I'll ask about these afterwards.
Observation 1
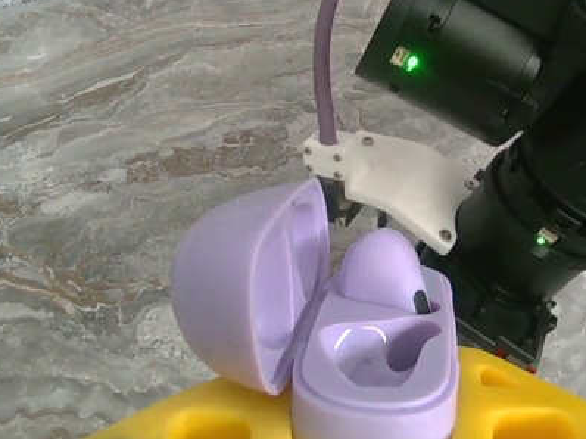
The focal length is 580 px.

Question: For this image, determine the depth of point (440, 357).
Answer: ~7.0 cm

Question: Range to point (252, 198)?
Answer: ~8.2 cm

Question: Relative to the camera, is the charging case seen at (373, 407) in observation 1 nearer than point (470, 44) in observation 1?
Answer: yes

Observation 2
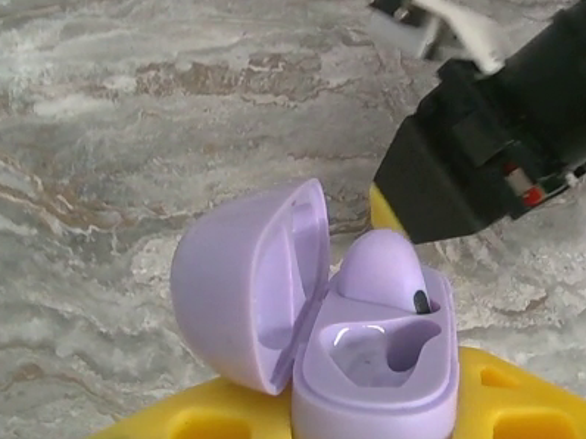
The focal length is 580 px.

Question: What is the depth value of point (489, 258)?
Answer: ~33.1 cm

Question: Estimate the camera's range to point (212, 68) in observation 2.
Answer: ~36.1 cm

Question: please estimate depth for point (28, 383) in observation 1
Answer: ~30.9 cm

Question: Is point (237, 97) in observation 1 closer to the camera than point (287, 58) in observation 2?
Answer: no

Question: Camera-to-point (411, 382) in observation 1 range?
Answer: ~6.6 cm

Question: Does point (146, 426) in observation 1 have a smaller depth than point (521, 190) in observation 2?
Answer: yes

